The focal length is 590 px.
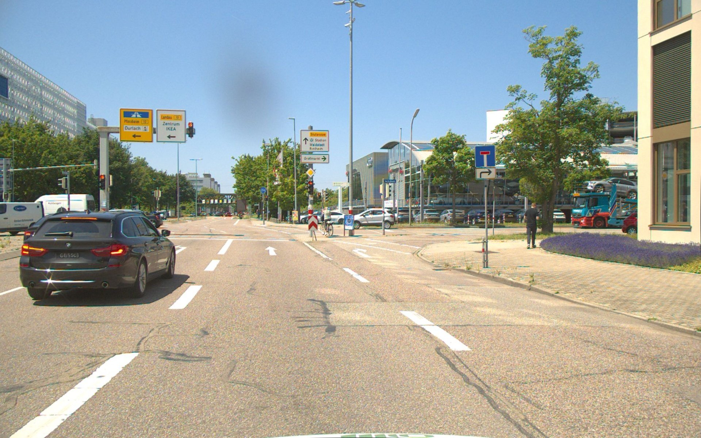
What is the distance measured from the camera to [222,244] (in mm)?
26712

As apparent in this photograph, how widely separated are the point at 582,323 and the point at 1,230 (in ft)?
116

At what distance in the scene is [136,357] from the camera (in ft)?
20.6

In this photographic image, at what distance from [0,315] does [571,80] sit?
31.6 meters

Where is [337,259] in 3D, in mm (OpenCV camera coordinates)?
(-618, 1404, 19734)

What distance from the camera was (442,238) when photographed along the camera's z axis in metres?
33.3

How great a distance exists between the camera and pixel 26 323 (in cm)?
818

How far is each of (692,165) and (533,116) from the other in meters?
13.4

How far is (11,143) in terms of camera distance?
73608mm

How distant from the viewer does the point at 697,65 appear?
20161mm

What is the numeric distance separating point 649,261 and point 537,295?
6.45 meters

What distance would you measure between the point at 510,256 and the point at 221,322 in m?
14.4

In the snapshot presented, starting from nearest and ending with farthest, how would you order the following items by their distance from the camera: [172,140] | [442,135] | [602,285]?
[602,285] → [172,140] → [442,135]

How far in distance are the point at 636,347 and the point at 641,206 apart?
1799 cm

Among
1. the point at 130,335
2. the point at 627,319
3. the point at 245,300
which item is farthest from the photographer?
the point at 245,300

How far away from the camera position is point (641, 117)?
2309 centimetres

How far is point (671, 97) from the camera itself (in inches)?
850

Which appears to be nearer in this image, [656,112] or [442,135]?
[656,112]

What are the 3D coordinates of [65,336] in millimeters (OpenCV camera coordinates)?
(-3607, 1430, 7319)

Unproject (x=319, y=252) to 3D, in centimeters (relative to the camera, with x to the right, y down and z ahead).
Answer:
(-145, 136, 2303)

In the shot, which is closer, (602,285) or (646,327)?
(646,327)

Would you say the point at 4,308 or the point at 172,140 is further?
the point at 172,140

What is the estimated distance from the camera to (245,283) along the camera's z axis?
12951mm
